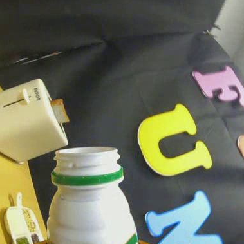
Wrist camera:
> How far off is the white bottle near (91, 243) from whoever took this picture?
87mm.
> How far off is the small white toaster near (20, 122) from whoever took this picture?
421mm.
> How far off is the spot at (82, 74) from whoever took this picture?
1129mm.
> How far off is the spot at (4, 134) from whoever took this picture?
416mm.
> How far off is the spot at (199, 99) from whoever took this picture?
1088mm.
